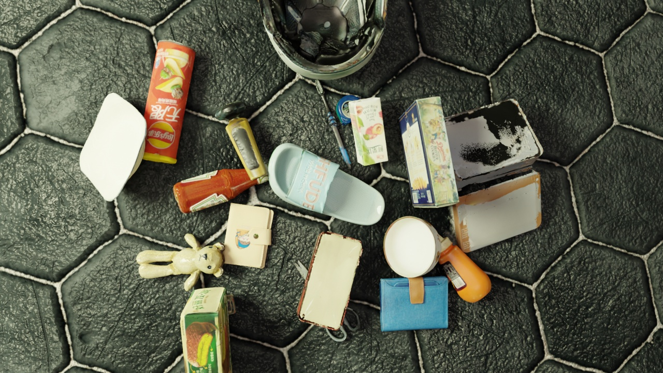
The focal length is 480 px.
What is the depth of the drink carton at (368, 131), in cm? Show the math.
Edge pixels: (363, 98), (373, 164)
Physical size ≈ 12.6 cm
Size in the image = √((373 − 363)² + (164 − 98)²) = 67 px
Depth = focal length × physical size / size in the image = 480 × 12.6 / 67 = 90.3 cm
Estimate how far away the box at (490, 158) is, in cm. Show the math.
Edge pixels: (491, 104), (498, 242)
Physical size ≈ 26.6 cm
Size in the image = √((498 − 491)² + (242 − 104)²) = 138 px
Depth = focal length × physical size / size in the image = 480 × 26.6 / 138 = 92.5 cm
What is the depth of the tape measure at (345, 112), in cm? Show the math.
Edge pixels: (354, 95), (342, 125)
Physical size ≈ 6.3 cm
Size in the image = √((354 − 342)² + (125 − 95)²) = 32 px
Depth = focal length × physical size / size in the image = 480 × 6.3 / 32 = 94.5 cm
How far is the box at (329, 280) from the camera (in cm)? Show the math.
Edge pixels: (341, 234), (316, 325)
Physical size ≈ 17.3 cm
Size in the image = √((341 − 316)² + (325 − 234)²) = 94 px
Depth = focal length × physical size / size in the image = 480 × 17.3 / 94 = 88.3 cm
